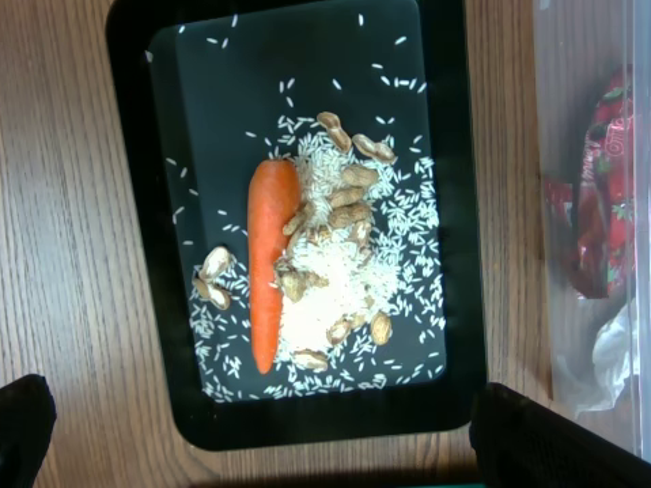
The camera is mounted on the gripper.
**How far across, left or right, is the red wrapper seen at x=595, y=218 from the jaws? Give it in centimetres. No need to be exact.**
right: 18 centimetres

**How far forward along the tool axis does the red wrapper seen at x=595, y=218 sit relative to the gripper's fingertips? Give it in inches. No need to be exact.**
6 inches

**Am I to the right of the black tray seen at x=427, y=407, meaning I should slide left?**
no

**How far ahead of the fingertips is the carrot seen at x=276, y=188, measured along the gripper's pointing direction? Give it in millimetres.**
172 millimetres

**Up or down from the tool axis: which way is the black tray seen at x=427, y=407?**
down

